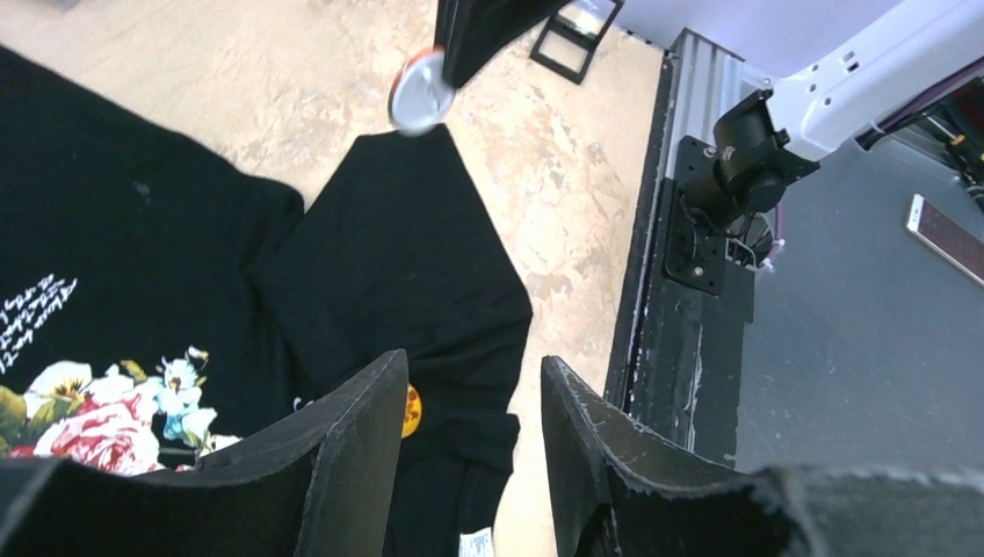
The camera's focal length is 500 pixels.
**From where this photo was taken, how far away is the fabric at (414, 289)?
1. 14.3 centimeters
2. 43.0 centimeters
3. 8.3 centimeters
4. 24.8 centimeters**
2

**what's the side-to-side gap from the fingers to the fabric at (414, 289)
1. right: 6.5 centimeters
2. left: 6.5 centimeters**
2

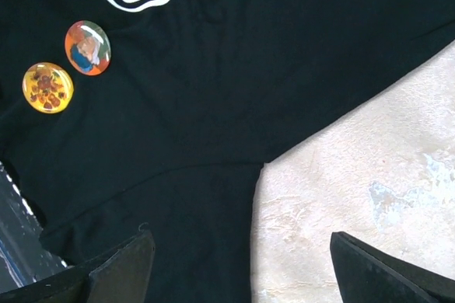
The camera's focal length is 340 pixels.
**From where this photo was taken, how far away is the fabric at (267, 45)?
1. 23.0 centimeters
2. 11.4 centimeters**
1

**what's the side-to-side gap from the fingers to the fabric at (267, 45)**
right: 1.8 centimeters

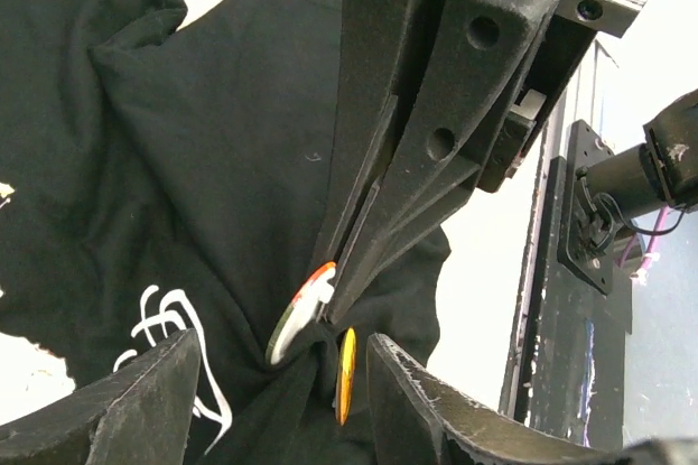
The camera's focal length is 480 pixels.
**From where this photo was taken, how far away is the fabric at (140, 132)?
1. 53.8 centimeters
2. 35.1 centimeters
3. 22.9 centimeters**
3

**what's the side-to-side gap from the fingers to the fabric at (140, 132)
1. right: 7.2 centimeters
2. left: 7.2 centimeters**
2

